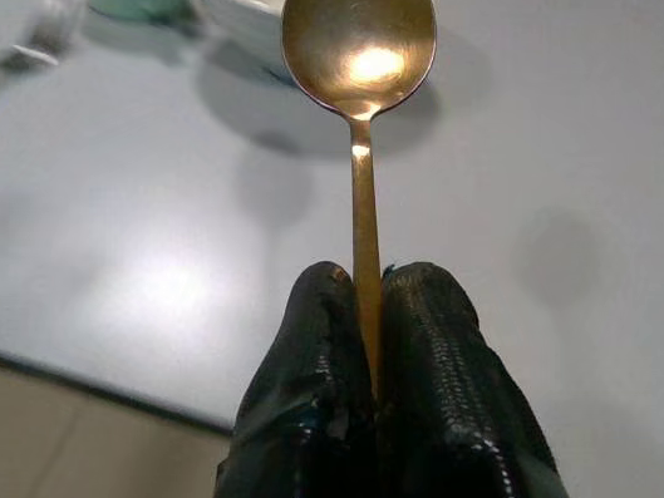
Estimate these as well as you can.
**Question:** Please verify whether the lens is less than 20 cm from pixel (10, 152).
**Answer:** no

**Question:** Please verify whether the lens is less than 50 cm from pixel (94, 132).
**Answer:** yes

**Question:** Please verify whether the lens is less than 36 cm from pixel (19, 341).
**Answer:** yes

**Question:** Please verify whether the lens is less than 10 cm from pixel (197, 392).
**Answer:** no

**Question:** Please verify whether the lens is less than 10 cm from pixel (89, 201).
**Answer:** no

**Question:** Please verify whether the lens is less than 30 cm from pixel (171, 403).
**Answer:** yes

